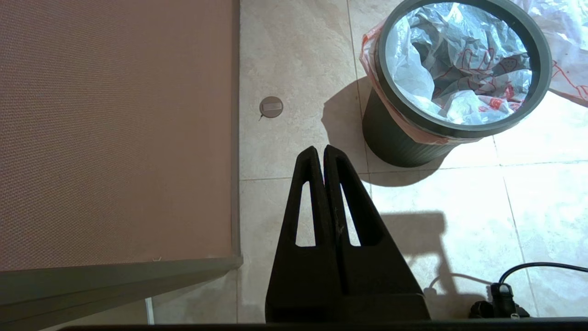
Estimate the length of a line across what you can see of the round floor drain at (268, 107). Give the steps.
Real size ≈ 5.8 cm
Edges: (259, 107), (282, 107)
Size in the image = 282 - 259 = 23 px
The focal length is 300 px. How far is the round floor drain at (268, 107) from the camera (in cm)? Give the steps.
Distance = focal length · real size / size in the image = 300 · 5.8 / 23 = 75.7 cm
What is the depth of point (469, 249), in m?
0.632
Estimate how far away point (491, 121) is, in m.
0.425
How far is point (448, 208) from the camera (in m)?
0.655
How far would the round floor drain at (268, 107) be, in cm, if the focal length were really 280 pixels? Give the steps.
Distance = focal length · real size / size in the image = 280 · 5.8 / 23 = 70.6 cm
